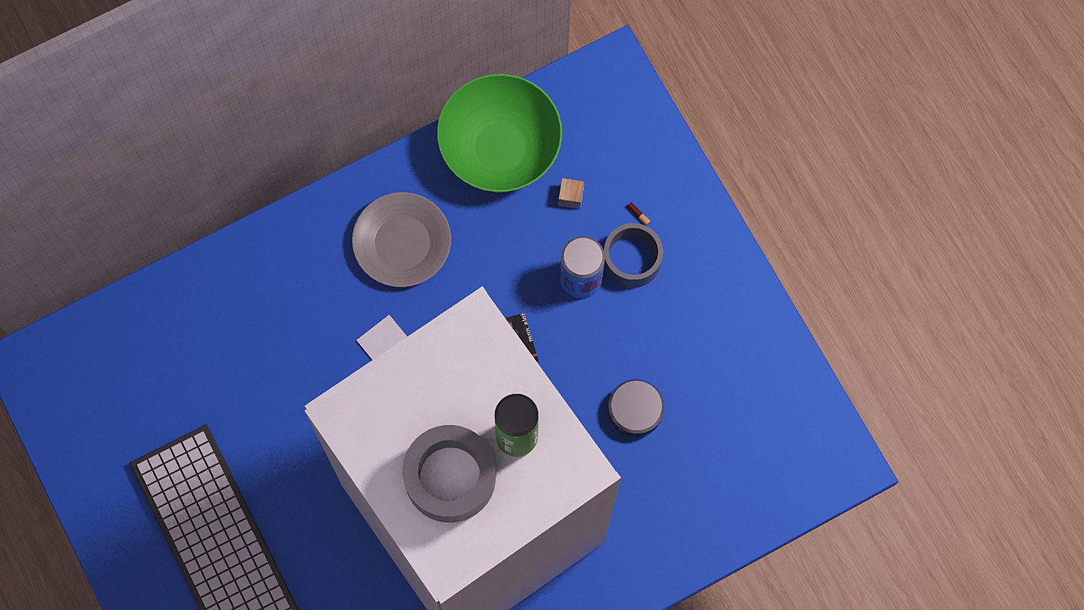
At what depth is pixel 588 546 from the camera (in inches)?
117.37

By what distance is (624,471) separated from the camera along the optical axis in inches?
121.93

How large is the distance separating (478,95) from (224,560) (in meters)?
0.826

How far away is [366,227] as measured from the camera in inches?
125.29

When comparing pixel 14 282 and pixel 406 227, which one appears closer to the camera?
pixel 406 227

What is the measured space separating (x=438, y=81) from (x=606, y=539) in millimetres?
1009

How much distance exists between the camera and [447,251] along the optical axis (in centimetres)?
316.5

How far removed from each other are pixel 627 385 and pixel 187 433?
26.53 inches

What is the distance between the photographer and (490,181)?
3.200 metres

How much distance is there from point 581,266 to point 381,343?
1.117ft

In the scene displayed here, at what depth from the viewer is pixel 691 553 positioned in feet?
10.056

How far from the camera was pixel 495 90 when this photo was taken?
3.217 meters

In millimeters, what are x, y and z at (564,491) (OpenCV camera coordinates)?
(28, 234, 2545)

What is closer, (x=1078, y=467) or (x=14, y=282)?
(x=14, y=282)

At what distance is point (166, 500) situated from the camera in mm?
3063

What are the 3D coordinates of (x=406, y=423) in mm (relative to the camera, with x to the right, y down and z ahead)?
(-172, 150, 2566)

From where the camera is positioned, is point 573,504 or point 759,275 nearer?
point 573,504
